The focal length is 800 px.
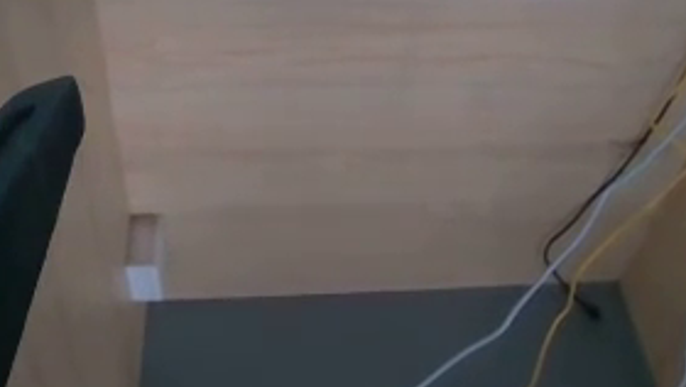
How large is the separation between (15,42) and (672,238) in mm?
929

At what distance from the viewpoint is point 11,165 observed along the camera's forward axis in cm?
10.7

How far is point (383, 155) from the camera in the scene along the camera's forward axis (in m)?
1.003

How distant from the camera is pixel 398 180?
3.428 feet

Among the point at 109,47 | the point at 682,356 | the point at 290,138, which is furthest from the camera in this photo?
the point at 682,356

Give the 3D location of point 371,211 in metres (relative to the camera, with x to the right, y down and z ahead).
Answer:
(0.036, 0.025, 1.089)

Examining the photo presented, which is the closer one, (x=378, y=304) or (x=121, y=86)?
(x=121, y=86)

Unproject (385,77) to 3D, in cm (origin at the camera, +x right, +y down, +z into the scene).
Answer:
(4.7, -13.0, 90.3)

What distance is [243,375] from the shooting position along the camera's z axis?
113.1 cm

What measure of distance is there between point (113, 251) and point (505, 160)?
1.630 ft

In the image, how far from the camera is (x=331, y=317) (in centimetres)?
119.0

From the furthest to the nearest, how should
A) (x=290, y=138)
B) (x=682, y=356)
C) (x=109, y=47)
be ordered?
1. (x=682, y=356)
2. (x=290, y=138)
3. (x=109, y=47)

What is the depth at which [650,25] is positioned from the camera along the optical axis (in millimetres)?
889

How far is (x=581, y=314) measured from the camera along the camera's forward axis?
4.039 feet

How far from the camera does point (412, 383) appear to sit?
115.0 centimetres

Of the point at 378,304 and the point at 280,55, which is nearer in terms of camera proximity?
the point at 280,55

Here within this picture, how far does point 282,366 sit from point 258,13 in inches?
21.22

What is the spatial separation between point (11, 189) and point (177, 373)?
1063 mm

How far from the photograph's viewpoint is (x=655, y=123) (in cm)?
101.9

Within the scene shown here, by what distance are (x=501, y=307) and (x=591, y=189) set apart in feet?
0.773

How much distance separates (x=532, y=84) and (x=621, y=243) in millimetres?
387

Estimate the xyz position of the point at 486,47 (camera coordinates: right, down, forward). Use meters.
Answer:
(0.158, -0.161, 0.885)
